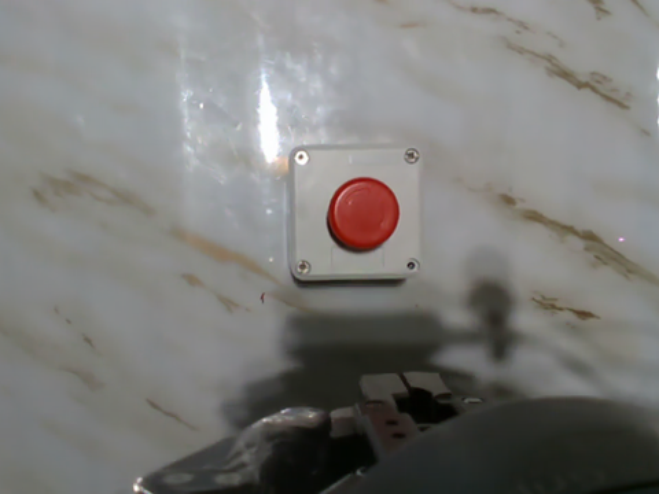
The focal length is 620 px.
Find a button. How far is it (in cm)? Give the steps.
Pixel: (364, 214)
Opposite edges: (363, 177), (363, 250)
Span in pixels = 250 - 177 = 73 px
Physical span ≈ 3.6 cm
Distance = focal length * physical span / span in pixels = 620 * 3.6 / 73 = 30.6 cm
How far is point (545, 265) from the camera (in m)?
0.403
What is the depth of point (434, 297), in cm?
40.3
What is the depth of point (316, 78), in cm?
39.3
